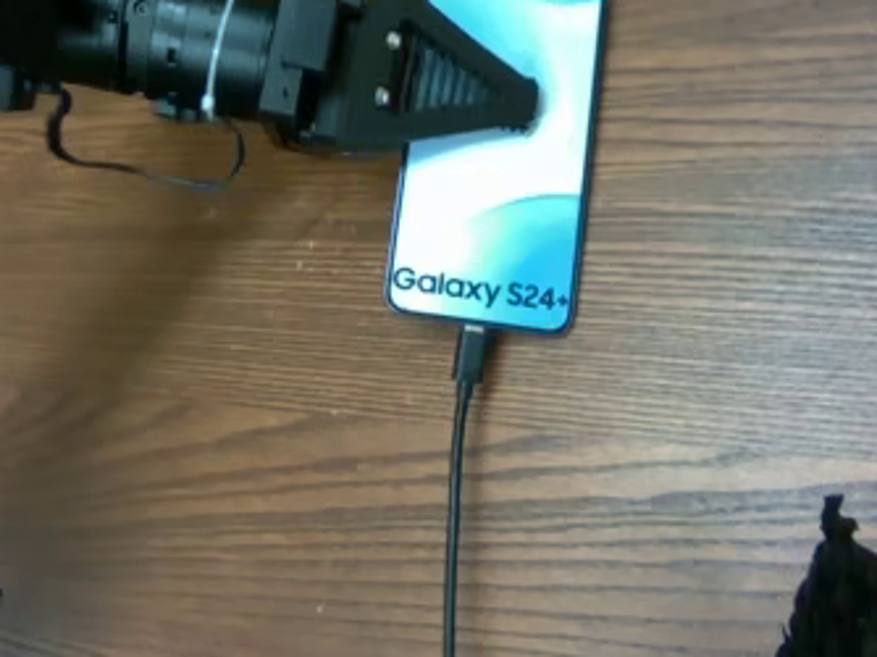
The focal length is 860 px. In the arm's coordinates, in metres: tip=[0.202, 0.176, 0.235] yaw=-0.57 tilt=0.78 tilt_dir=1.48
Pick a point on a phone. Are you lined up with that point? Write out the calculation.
Phone: at (489, 214)
Spot straight below the gripper: (672, 512)
Offset right in the picture ~ -0.061 m
Offset up in the picture ~ 0.116 m
Picture right, in the arm's axes = (cos(yaw), sin(yaw)) = (cos(-0.57), sin(-0.57)) = (0.842, -0.540)
Picture up, in the arm's axes = (-sin(yaw), cos(yaw)) = (0.540, 0.842)
Move = offset right * picture right + offset up * picture up = -0.061 * (0.842, -0.540) + 0.116 * (0.540, 0.842) = (0.011, 0.131) m
Goal = tip + move = (0.202, 0.176) + (0.011, 0.131) = (0.213, 0.307) m
Distance to move = sqrt(0.011**2 + 0.131**2) = 0.131 m
Lined up (within 0.02 m)? 0.131 >= 0.02, so no
